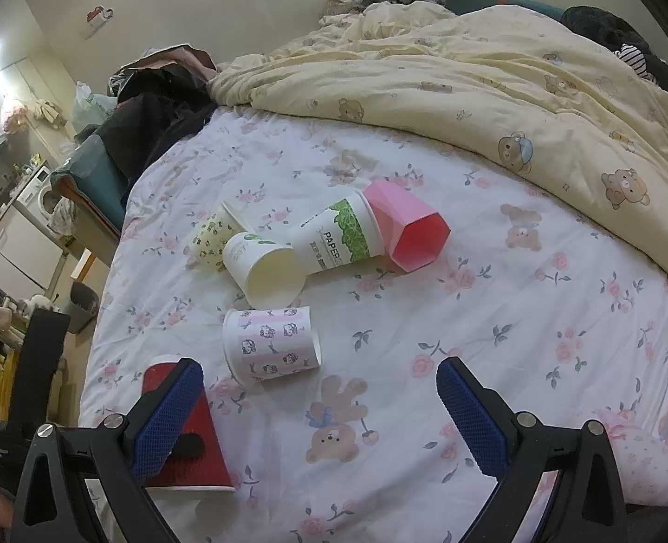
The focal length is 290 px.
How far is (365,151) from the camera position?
0.403 meters

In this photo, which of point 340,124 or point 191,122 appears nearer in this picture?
point 340,124

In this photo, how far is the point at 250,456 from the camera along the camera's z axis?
0.208m

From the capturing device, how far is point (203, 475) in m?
0.148

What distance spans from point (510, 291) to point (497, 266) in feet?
0.099

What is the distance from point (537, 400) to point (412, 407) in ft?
0.348

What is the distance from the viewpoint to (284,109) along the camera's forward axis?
560 millimetres

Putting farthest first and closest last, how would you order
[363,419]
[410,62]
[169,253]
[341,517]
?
[410,62] > [169,253] > [363,419] > [341,517]

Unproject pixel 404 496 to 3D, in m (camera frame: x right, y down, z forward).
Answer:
(0.053, 0.161, 0.154)

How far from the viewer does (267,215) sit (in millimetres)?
393

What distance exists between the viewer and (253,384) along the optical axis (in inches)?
10.02

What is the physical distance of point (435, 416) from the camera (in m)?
0.193

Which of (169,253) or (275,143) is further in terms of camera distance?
(275,143)

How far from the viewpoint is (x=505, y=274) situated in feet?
0.789

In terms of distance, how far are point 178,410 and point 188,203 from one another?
46.0cm

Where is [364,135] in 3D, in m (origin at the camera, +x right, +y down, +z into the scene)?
(0.051, -0.224, 0.432)

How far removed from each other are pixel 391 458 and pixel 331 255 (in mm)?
186

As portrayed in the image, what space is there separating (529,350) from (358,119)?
0.429 metres

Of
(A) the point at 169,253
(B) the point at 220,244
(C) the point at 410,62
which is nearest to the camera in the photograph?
(B) the point at 220,244

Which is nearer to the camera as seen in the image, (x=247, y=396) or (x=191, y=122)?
(x=247, y=396)

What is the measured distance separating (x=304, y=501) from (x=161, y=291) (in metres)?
0.332

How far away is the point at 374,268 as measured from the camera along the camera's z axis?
0.972 feet

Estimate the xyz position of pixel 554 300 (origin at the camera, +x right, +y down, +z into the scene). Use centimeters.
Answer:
(20.4, 2.4, 20.5)
